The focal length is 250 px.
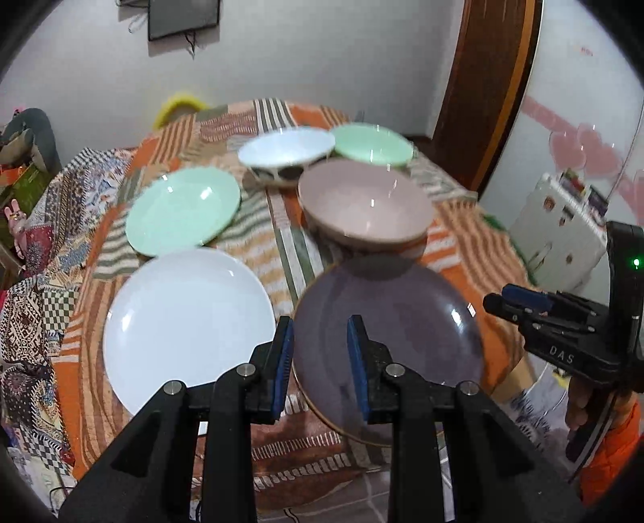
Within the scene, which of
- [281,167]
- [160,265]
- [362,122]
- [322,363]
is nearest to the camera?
[322,363]

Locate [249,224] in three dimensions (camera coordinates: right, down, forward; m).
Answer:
(-0.090, -0.044, 0.293)

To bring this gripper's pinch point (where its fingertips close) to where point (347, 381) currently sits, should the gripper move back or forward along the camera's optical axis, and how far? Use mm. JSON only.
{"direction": "forward", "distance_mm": 56}

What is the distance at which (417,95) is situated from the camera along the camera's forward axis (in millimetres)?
1704

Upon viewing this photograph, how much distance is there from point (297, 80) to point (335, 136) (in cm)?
130.5

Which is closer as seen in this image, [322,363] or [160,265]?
[322,363]

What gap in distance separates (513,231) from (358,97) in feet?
4.734

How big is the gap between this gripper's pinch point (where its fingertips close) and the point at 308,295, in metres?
0.098

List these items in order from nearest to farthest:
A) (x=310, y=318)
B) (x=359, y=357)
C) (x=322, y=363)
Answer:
(x=359, y=357)
(x=322, y=363)
(x=310, y=318)

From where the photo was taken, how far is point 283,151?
1.236 ft

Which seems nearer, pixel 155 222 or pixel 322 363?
pixel 322 363

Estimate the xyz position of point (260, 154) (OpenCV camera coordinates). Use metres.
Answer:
(-0.098, -0.166, 0.355)

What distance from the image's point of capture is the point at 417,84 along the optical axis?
1611 mm

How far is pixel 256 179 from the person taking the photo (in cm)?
33.5

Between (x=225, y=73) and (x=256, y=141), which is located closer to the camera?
(x=256, y=141)

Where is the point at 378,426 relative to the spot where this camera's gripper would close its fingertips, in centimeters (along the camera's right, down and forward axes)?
(4.4, 9.5, 2.8)

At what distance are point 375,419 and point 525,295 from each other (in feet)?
0.700

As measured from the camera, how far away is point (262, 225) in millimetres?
283

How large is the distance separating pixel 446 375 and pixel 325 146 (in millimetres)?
336

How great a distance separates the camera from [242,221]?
0.301m

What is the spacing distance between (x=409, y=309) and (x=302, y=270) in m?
0.117

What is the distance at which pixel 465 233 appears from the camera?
0.305m

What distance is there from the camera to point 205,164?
1.330 ft

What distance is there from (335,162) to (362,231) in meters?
0.099

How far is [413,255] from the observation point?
278 millimetres

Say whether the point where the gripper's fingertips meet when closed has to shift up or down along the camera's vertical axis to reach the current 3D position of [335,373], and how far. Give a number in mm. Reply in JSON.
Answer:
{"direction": "down", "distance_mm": 58}

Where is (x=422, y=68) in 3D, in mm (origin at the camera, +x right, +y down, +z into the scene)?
(836, -1614, 1486)
